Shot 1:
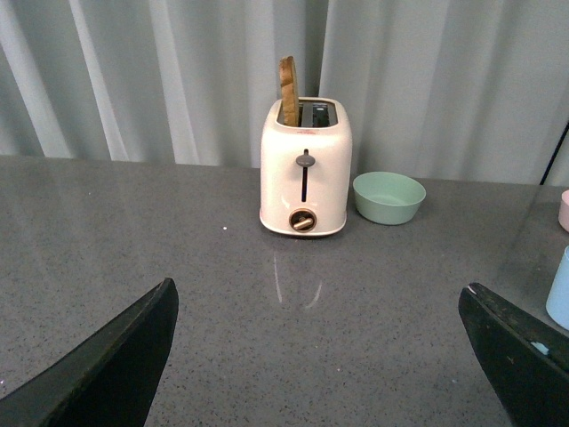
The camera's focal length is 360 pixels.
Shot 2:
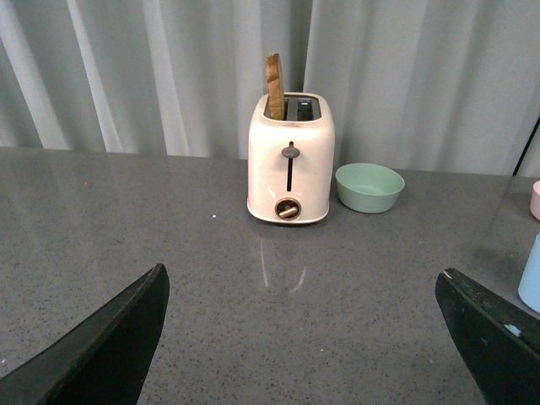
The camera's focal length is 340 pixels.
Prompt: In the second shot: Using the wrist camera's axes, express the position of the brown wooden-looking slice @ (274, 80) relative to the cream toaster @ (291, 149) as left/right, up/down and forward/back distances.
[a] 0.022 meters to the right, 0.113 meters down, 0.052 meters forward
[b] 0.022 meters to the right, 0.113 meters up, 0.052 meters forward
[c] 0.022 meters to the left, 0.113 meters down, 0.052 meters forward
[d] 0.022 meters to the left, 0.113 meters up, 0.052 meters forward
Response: [d]

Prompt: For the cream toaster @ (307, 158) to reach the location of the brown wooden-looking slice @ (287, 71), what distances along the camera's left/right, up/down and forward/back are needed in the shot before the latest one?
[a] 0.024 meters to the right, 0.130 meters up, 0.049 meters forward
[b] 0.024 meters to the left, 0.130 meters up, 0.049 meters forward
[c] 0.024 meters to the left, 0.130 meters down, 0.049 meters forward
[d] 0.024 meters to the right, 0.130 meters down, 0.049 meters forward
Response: [b]

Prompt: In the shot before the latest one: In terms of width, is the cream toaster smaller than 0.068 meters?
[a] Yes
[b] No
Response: [b]

